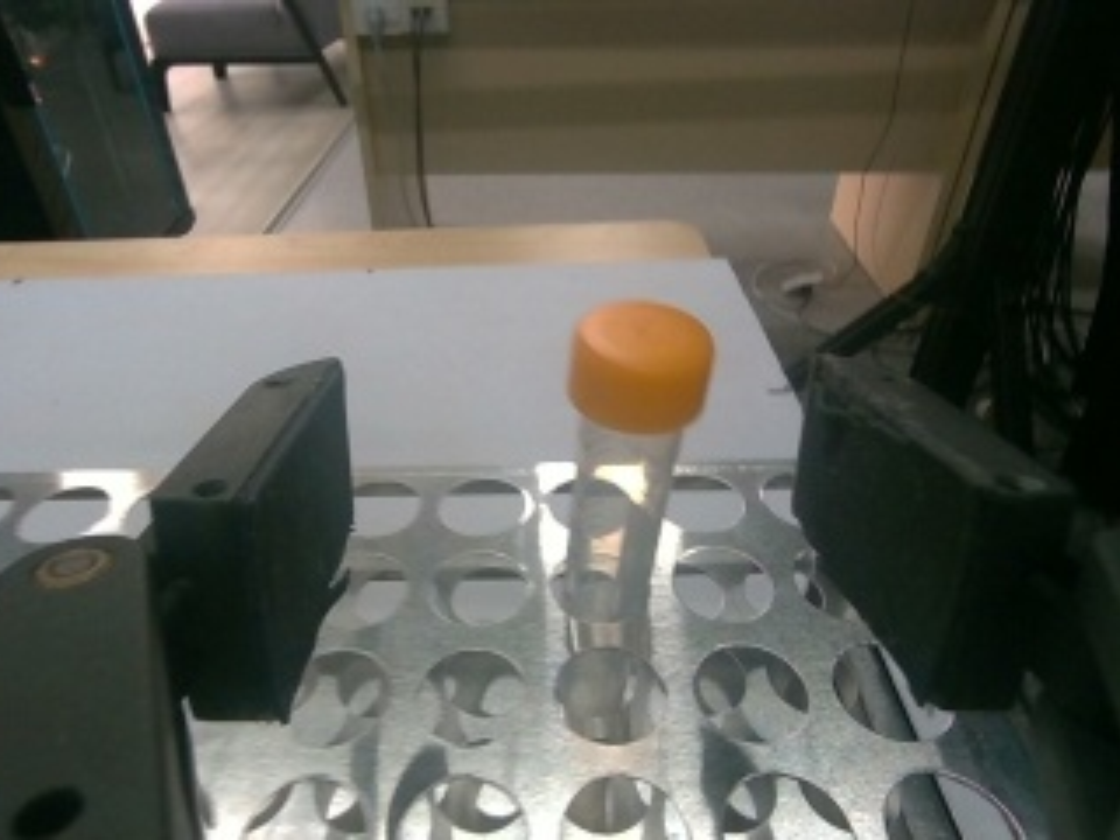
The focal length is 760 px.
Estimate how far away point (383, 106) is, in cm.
147.8
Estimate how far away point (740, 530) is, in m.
0.159
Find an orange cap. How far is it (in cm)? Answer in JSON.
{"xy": [642, 344], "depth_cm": 11.1}
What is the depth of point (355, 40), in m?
1.417
